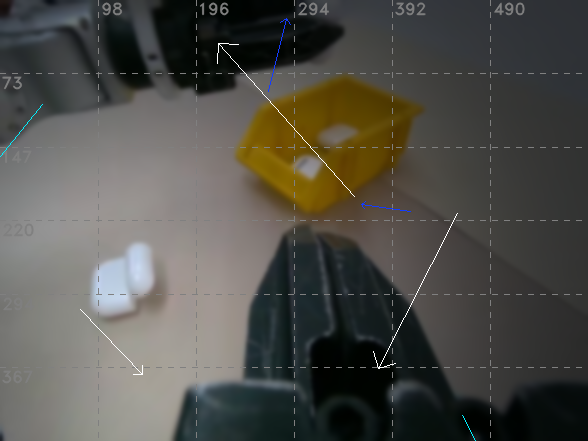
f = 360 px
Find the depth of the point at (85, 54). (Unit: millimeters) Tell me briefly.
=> The point at (85, 54) sits about 214 mm away.
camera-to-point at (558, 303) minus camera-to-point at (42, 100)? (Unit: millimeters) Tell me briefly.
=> The gap is 68 mm.
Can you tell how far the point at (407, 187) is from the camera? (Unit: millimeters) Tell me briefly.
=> 375 mm.
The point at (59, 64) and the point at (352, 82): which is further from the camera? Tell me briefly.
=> Looks like the point at (352, 82).
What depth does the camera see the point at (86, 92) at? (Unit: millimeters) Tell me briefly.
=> It's about 226 mm away.
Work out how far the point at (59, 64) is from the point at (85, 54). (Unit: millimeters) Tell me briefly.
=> It's about 16 mm.
